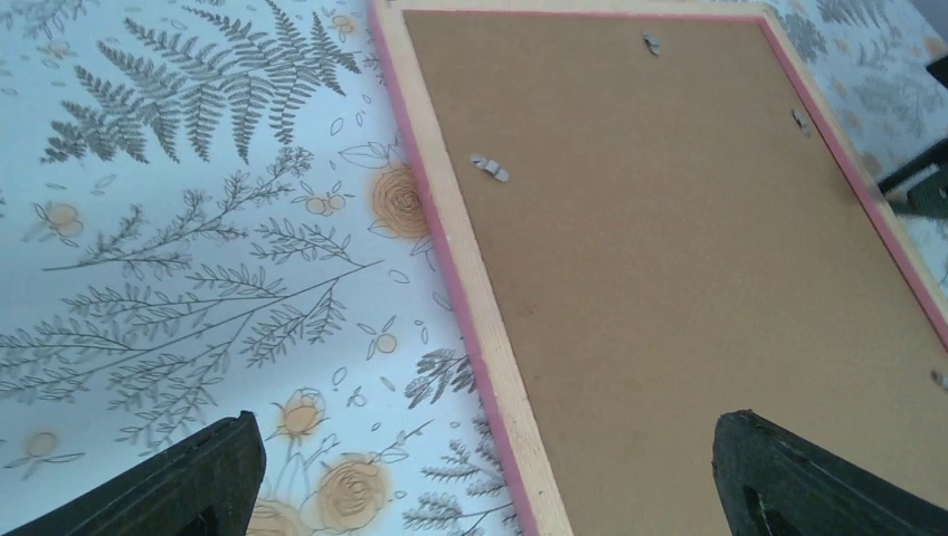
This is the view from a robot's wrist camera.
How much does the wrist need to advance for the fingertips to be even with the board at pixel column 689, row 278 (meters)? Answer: Approximately 0.194 m.
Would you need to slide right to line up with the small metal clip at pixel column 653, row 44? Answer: Yep.
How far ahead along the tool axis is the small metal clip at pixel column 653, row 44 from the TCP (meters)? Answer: Approximately 0.334 m.
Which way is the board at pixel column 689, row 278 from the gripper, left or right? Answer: Right.
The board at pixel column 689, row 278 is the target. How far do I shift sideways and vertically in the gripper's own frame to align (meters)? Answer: 0.126 m right / 0.059 m down.
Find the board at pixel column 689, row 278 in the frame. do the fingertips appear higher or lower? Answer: Lower.
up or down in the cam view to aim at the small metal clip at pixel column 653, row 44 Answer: Up.
